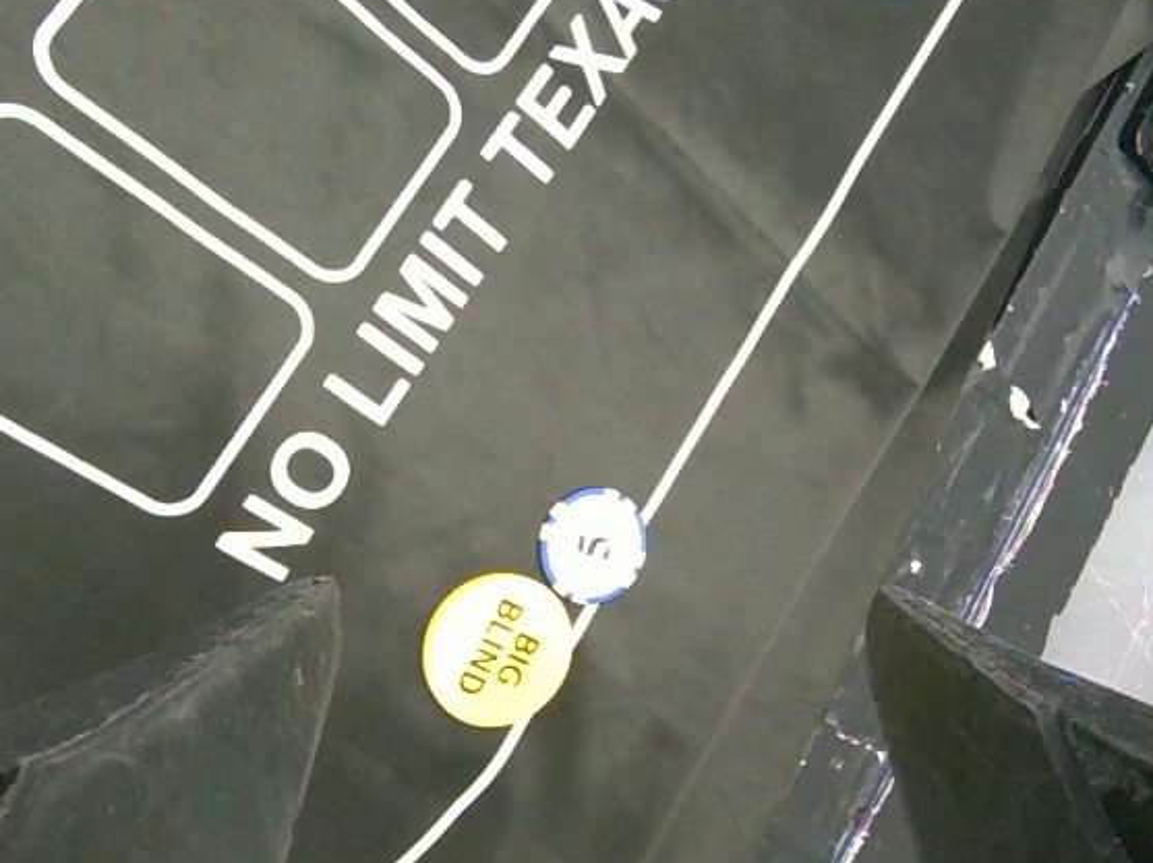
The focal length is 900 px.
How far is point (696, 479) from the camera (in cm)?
32.2
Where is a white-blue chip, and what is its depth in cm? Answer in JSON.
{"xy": [595, 528], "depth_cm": 30.5}
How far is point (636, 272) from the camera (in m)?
0.302
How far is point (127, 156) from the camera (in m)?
0.230
